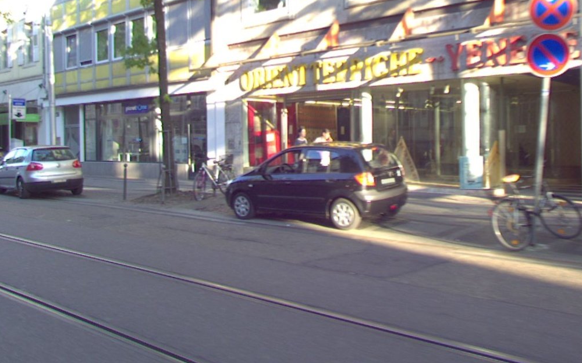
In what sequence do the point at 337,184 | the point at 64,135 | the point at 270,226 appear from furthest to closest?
1. the point at 64,135
2. the point at 270,226
3. the point at 337,184

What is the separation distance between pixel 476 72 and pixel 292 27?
5.94m

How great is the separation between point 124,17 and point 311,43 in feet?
32.2

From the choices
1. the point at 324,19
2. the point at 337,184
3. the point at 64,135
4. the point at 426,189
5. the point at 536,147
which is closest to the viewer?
the point at 337,184

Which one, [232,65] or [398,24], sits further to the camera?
[232,65]

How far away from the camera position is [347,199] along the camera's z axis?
9.99 meters

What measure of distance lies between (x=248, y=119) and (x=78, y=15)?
1143cm

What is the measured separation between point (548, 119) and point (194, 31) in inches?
471

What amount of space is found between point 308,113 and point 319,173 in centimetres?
1105

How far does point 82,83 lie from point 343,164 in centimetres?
1747

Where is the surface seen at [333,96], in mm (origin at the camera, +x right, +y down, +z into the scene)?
(1243, -2448, 16882)

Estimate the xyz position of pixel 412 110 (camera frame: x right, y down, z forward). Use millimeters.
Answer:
(5229, -2996, 24776)

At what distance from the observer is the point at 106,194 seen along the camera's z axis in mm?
17722

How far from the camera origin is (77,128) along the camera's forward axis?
90.5 feet

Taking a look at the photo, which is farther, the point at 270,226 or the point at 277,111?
the point at 277,111

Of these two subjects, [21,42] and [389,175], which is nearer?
[389,175]

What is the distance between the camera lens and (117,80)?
2336 cm

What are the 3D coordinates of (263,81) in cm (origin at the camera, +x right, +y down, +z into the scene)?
(-87, -303, 1785)

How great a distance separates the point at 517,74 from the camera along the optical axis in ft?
43.0

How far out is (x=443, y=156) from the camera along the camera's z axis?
65.7ft

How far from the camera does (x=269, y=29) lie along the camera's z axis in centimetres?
1754

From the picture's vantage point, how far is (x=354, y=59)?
15.5 meters

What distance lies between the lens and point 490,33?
42.6 feet
